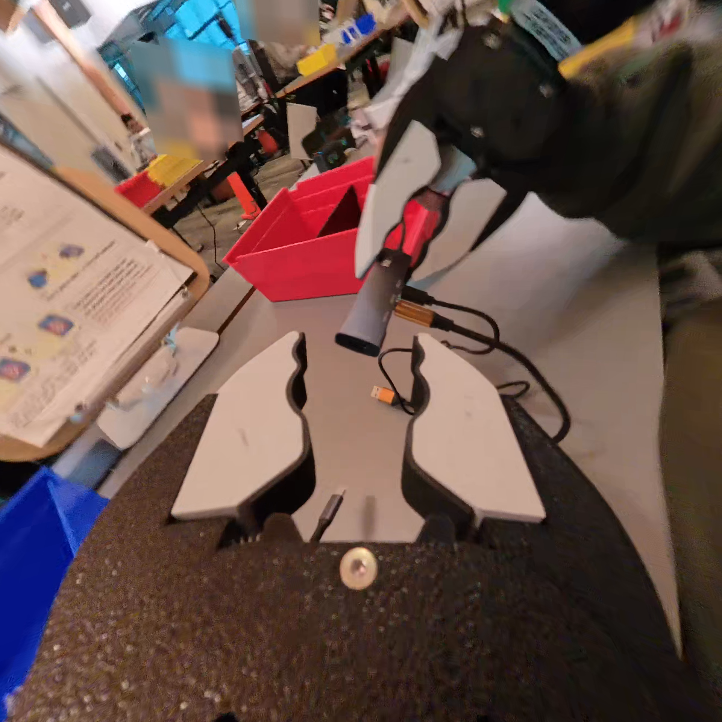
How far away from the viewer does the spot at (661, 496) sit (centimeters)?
18.5 centimeters.
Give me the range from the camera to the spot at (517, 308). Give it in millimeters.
313 millimeters.
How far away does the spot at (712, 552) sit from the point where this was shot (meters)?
0.153 meters.
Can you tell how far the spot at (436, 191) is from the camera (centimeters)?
22.1 centimeters.
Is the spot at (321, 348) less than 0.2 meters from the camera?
No.
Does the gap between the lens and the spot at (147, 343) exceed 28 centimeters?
Yes.
